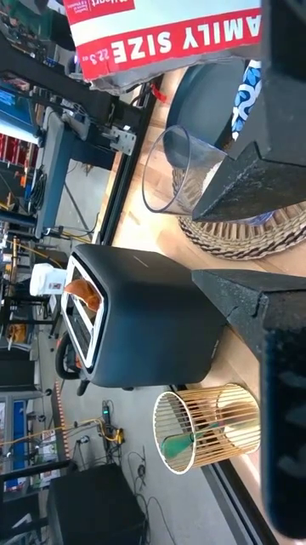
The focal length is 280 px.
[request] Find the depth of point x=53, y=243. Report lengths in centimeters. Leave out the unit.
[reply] 472
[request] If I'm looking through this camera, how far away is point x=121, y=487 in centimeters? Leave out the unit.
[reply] 212
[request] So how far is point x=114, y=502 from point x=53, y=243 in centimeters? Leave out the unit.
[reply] 377
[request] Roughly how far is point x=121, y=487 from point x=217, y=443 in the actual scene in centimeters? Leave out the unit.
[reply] 239
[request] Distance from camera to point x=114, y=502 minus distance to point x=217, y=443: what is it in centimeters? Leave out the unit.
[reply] 169
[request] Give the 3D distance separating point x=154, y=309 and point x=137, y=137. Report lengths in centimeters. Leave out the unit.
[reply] 54
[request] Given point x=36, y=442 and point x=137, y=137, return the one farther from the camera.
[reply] point x=36, y=442
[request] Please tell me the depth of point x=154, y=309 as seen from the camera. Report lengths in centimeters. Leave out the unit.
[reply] 31
